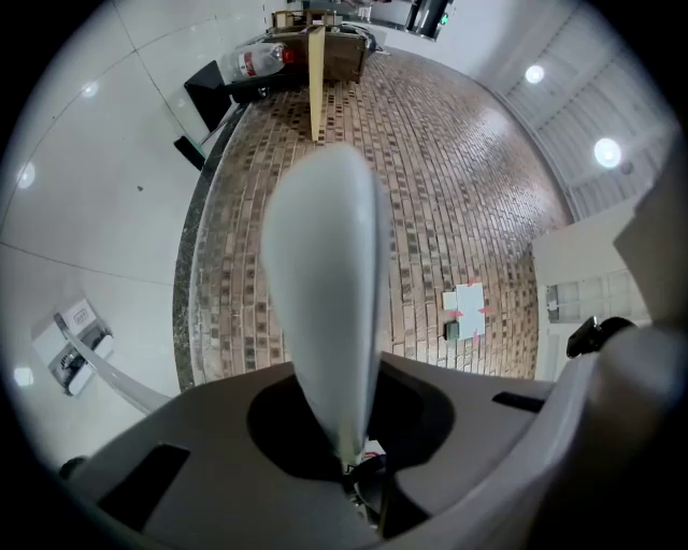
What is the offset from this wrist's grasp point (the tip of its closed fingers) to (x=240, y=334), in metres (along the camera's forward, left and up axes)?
(0.500, 0.466, -0.223)

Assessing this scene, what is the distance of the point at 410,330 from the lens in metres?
0.691

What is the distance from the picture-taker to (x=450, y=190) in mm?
874

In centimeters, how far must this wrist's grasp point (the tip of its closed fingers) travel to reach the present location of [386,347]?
65.1

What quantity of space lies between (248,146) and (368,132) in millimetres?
782

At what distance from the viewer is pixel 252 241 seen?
2.252 feet

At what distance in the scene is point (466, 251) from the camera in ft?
2.628

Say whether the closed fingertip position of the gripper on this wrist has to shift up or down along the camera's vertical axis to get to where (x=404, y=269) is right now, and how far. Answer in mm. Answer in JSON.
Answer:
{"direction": "up", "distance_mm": 64}

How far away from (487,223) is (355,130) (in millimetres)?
1091

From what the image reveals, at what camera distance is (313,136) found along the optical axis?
80.6cm

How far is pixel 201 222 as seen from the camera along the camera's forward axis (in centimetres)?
66.1

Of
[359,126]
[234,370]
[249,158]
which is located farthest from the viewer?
[359,126]

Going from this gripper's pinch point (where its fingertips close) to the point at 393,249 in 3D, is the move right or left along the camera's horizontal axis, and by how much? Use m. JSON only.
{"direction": "right", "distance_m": 0.223}

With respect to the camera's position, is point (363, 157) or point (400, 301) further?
point (363, 157)

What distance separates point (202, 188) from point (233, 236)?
0.416 metres

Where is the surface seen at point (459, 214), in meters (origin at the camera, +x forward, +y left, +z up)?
(0.845, -0.700, 0.351)

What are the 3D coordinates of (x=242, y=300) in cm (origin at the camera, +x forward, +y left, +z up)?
(63.7, 45.1, -12.7)

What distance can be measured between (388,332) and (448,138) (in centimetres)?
160.4

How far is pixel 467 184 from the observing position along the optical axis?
0.911 metres

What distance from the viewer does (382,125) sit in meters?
0.927

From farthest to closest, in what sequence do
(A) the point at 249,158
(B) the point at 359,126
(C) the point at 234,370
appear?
(B) the point at 359,126 > (A) the point at 249,158 > (C) the point at 234,370

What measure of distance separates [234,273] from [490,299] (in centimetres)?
137.9

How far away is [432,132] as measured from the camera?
987 millimetres

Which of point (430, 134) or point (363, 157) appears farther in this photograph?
point (430, 134)

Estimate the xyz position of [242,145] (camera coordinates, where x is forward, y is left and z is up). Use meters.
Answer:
(0.776, 0.656, 0.806)

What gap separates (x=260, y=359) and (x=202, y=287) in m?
0.435

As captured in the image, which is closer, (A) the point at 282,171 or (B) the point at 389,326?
(B) the point at 389,326
